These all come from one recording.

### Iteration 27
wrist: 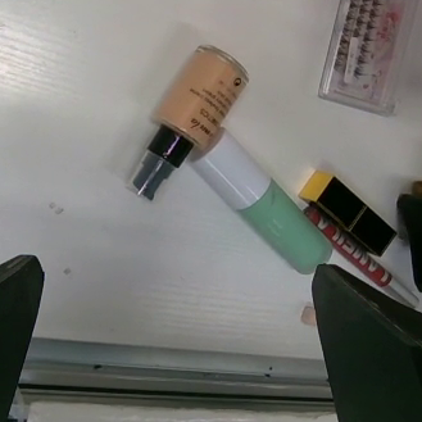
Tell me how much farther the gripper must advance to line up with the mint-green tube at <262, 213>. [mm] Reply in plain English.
Depth-wise, along the approach, the mint-green tube at <262, 213> lies in front of the fingers by 121 mm.

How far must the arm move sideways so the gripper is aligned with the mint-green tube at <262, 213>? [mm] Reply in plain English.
To line the gripper up with the mint-green tube at <262, 213>, it needs to move 47 mm to the right.


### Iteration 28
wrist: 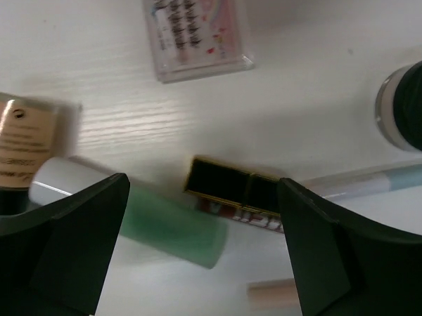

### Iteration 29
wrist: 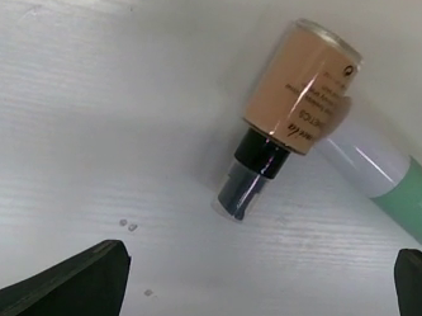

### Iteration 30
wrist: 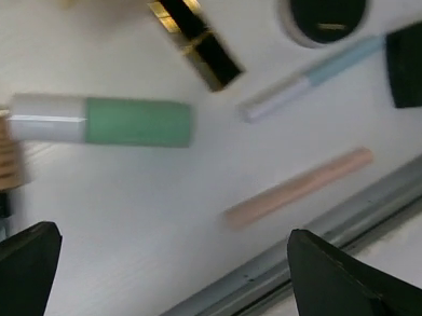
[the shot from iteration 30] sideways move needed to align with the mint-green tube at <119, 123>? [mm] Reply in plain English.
In the left-right direction, the mint-green tube at <119, 123> is displaced from the claw by 40 mm to the left.


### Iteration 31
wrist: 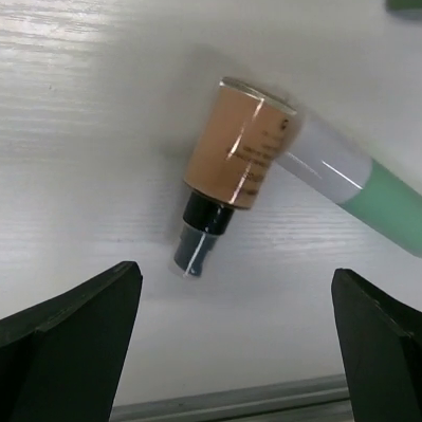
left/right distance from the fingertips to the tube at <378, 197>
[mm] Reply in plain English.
To be in line with the tube at <378, 197>, the fingertips should slide 71 mm to the right.

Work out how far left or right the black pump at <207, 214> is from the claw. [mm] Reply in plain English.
The horizontal offset in the image from the tool tip to the black pump at <207, 214> is 14 mm to the left.

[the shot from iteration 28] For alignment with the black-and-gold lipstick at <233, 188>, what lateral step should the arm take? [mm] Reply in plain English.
Taken left-right from the claw, the black-and-gold lipstick at <233, 188> is located 19 mm to the right.

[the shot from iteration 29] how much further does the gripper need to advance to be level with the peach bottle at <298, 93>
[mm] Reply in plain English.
Looking down the gripper's axis, the fingertips are behind the peach bottle at <298, 93> by 91 mm.

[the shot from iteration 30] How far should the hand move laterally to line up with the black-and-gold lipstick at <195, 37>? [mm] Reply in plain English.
The lateral shift required before the jaws line up with the black-and-gold lipstick at <195, 37> is 9 mm to the right.

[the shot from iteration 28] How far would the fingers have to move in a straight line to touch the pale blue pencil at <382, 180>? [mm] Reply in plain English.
Measured from the fingertips, the pale blue pencil at <382, 180> is 127 mm away.

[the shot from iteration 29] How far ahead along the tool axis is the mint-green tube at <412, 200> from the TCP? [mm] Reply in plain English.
Looking down the gripper's axis, the fingertips are behind the mint-green tube at <412, 200> by 82 mm.

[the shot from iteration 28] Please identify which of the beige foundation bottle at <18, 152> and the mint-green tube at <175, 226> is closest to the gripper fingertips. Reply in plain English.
Out of the beige foundation bottle at <18, 152> and the mint-green tube at <175, 226>, the TCP is closer to the mint-green tube.

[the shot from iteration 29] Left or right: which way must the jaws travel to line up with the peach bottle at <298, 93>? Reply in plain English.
With the gripper as reference, the peach bottle at <298, 93> sits to the right.

